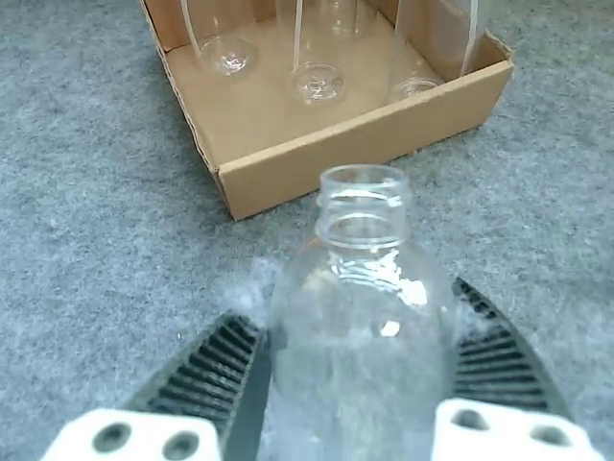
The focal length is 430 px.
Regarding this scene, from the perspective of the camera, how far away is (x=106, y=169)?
0.24 m

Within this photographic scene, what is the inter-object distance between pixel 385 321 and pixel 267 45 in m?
0.23

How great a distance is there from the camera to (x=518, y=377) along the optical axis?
0.09 m

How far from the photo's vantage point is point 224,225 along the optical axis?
8.53 inches

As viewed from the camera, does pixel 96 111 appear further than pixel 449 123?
Yes

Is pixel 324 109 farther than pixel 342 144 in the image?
Yes

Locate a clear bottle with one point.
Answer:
(360,317)

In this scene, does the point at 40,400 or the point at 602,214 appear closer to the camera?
the point at 40,400

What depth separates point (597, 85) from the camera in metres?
0.26

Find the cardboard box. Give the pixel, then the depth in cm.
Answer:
[365, 144], 20.6 cm

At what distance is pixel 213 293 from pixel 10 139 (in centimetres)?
16.3

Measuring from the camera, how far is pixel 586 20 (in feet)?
0.94

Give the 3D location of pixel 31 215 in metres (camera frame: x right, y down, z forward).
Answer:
(-0.142, -0.007, 0.224)

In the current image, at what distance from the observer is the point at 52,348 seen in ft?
0.62

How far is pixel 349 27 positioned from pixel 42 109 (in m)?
0.20

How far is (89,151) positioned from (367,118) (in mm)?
159

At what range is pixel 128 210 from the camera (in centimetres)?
22.4

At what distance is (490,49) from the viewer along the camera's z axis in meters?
0.22

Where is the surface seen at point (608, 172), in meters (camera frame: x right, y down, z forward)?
(0.155, -0.029, 0.223)
